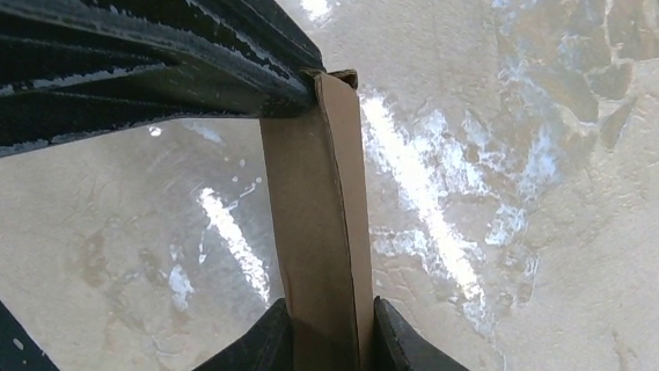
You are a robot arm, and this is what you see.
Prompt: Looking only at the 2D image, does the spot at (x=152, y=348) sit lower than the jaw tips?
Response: Yes.

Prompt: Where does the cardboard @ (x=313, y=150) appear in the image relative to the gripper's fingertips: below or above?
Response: Above.

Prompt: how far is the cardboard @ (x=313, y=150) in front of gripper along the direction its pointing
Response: 7 mm.

